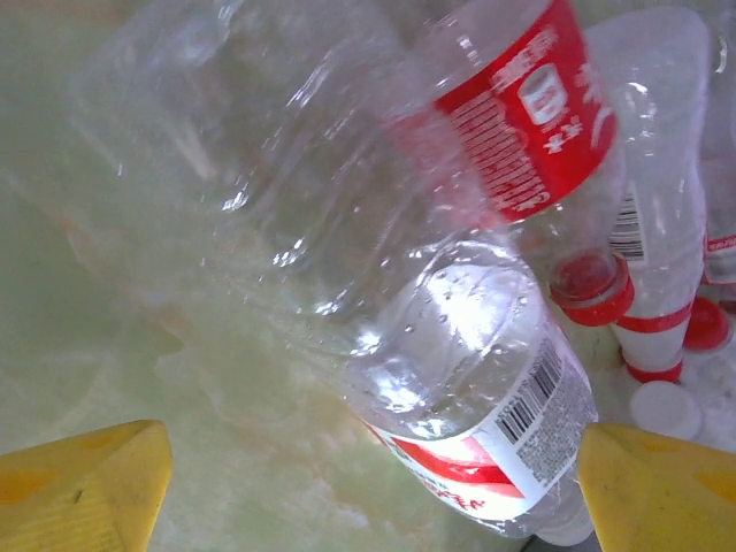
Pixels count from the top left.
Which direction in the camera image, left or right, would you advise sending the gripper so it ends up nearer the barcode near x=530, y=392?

right

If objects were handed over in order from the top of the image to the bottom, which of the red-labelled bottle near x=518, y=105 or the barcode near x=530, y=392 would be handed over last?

the barcode

